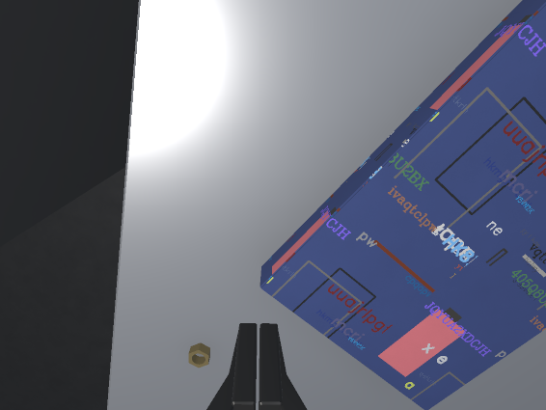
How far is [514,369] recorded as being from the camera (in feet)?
0.967

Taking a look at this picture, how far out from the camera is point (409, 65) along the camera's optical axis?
218 millimetres

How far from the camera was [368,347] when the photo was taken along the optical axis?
0.836 ft

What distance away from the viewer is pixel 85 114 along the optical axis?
2.408 feet

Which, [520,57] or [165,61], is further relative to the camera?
[165,61]

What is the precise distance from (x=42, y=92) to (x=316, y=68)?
21.56 inches

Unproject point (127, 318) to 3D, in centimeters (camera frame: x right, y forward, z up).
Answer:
(-11.5, 28.3, -9.0)

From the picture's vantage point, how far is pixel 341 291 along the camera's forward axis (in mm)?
239

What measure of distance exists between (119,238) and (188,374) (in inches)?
36.50

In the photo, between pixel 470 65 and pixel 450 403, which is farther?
pixel 450 403

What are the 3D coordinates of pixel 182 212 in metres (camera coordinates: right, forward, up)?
(-0.063, 0.252, -0.006)

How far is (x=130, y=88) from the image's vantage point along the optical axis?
3.091 ft

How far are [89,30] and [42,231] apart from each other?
2.332ft

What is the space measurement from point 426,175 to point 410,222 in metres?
0.030

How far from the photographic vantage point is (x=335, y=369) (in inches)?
11.73

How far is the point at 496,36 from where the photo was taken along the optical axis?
0.662 ft
